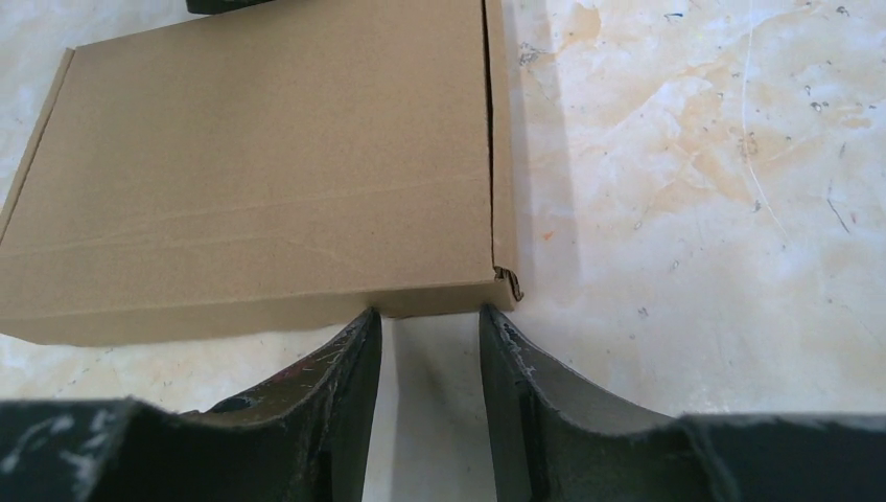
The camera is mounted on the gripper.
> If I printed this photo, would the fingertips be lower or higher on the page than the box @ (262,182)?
In the photo, the fingertips appear lower than the box @ (262,182).
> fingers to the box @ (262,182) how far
7.5 centimeters, roughly.
